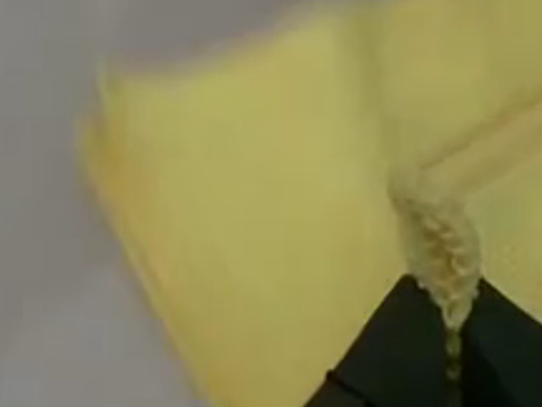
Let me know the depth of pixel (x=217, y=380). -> About 19.9 centimeters
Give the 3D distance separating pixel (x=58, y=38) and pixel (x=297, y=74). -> About 6.6 centimeters
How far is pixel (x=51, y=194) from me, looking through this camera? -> About 21.4 centimeters
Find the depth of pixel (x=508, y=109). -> About 22.3 centimeters
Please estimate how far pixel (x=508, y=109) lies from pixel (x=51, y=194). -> About 12.5 centimeters
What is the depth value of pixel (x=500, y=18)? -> About 23.9 centimeters
